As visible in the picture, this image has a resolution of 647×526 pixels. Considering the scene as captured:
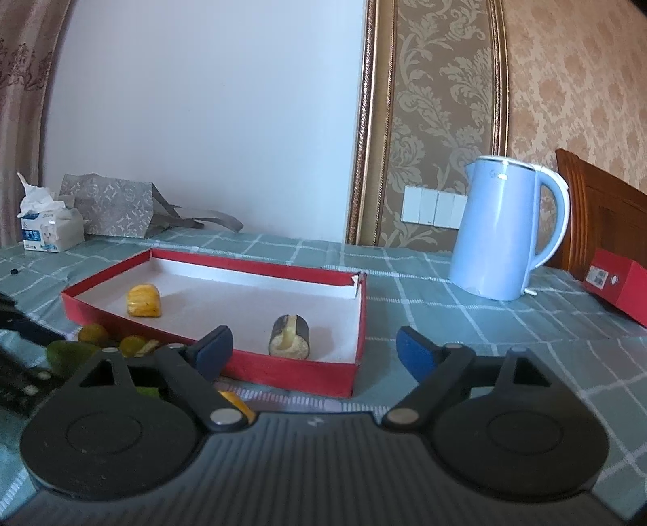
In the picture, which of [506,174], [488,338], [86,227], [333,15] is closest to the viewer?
[488,338]

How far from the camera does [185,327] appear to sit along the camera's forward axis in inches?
11.13

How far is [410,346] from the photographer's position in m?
0.115

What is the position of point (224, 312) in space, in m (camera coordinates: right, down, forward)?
(-0.101, 0.062, 0.326)

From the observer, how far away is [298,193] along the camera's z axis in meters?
0.816

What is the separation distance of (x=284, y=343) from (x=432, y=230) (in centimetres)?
60.3

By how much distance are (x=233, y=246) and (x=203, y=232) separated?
0.404ft

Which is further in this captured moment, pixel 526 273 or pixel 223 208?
pixel 223 208

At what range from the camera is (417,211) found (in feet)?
2.346

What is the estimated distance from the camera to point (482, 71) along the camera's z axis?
0.601 m

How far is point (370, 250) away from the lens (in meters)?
0.648

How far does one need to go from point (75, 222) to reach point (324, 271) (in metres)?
0.518

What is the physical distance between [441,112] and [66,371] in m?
0.834

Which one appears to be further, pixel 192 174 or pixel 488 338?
pixel 192 174

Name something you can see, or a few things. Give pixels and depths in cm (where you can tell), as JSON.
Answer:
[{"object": "grey patterned paper bag", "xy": [109, 208], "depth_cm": 53.7}, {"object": "tissue pack", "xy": [50, 230]}, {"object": "pale blue kettle", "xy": [505, 226], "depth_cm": 41.5}, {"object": "flat red carton", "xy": [614, 283]}]

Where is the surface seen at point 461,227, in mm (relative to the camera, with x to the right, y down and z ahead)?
(264, -53, 494)

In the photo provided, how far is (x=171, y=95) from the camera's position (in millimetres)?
755

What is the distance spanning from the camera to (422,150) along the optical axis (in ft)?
2.217
